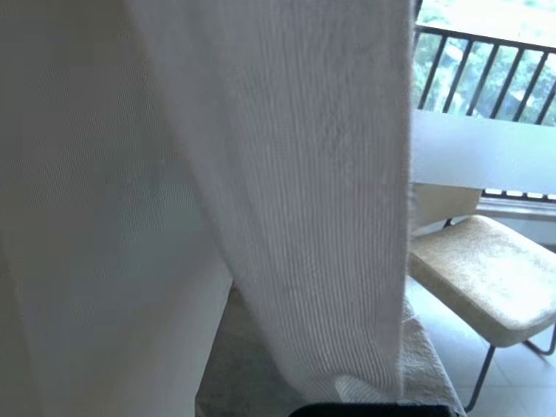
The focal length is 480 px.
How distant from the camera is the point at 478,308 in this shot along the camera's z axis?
1.629 metres

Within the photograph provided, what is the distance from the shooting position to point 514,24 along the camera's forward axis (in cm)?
213.9

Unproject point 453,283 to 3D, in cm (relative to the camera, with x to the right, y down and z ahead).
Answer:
(62.1, 26.6, 172.3)

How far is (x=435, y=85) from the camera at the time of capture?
2.170 meters

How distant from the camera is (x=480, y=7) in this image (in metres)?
2.066

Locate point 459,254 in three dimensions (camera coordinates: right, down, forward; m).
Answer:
(0.705, 0.183, 1.891)

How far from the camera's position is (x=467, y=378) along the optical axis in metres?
1.837

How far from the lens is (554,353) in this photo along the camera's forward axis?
2.080 meters

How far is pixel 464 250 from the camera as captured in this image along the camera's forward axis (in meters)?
1.930

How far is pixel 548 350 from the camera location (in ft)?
6.859

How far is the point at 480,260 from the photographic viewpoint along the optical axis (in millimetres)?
1885
